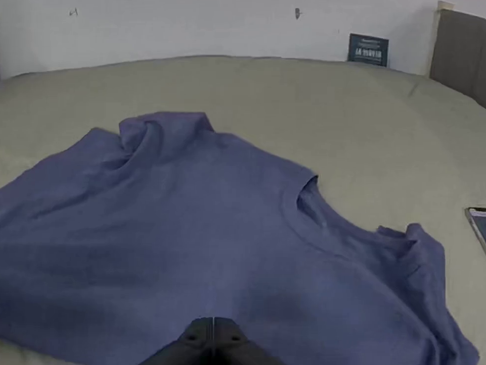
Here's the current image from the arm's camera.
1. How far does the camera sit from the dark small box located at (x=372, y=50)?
94.9 cm
